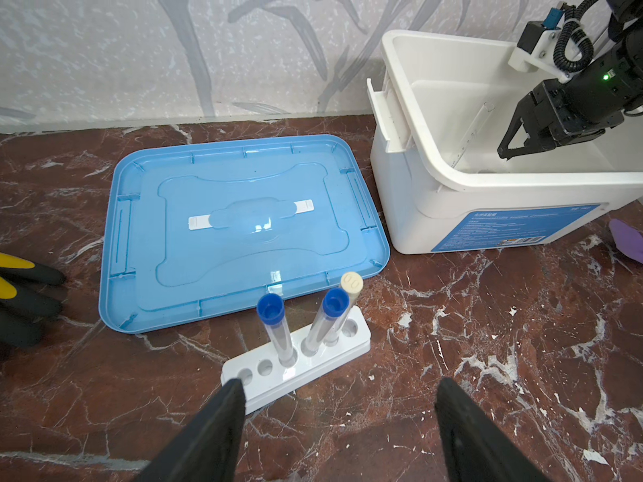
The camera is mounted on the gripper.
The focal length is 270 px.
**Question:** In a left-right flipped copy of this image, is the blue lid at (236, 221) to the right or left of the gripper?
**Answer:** Right

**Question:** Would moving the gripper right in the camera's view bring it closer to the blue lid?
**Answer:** No

